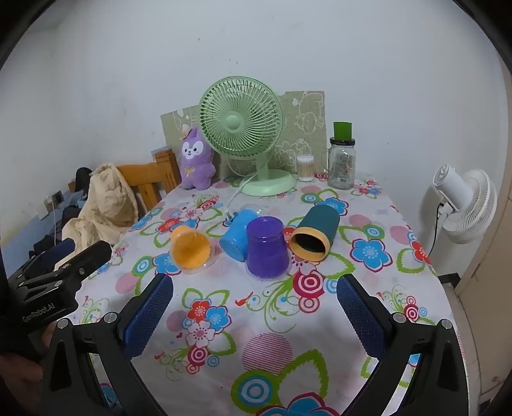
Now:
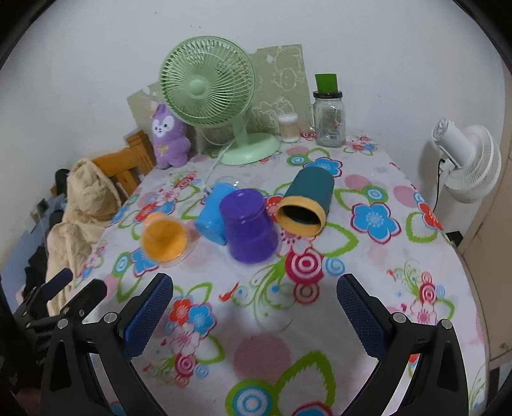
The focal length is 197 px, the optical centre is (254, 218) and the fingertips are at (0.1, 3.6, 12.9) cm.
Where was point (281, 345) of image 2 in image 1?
[285, 343]
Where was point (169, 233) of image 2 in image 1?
[194, 245]
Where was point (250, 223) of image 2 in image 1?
[270, 243]
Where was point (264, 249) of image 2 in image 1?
[277, 267]
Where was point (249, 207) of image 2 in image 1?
[271, 231]
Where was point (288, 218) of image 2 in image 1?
[299, 245]
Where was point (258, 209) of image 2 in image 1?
[278, 233]
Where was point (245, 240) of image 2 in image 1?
[264, 257]
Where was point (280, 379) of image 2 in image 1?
[281, 371]
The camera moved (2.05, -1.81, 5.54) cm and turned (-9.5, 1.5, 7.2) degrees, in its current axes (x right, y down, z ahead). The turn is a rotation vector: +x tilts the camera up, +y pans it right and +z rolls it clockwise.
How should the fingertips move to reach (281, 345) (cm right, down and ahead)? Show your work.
Same point in image 1: (285, 343)
Lens distortion: large, but it has little effect on this depth
Without the rotation = (285, 343) rotated by (9.5, -1.5, -7.2) degrees = (290, 297)
Disparity in y = 297 − 345 = -48 px
Pixels from centre = 297 − 218 = 79 px
Depth = (focal length × move down − pixels from centre × move ahead) ÷ disparity = (197 × (-1.81) − 79 × 5.54) ÷ (-48) = (-356.57 − 437.66) ÷ (-48) = -794.23 ÷ (-48) = 16.5 cm
Right of the camera ≈ 2.7 cm
Down from the camera ≈ 12.5 cm
Offset = (right, down, depth) − fingertips = (2.7, 12.5, 16.5) − (0.1, 3.6, 12.9) = (2.6, 8.9, 3.6) cm
Between the fingers? no
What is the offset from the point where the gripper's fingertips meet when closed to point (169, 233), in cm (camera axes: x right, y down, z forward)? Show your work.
Same point in image 1: (194, 245)
Lens distortion: too large to triangulate
Depth ≈ 29.5 cm
Right of the camera ≈ -13.6 cm
Down from the camera ≈ 2.4 cm
Offset = (right, down, depth) − fingertips = (-13.6, 2.4, 29.5) − (0.1, 3.6, 12.9) = (-13.7, -1.2, 16.6) cm
Between the fingers? no
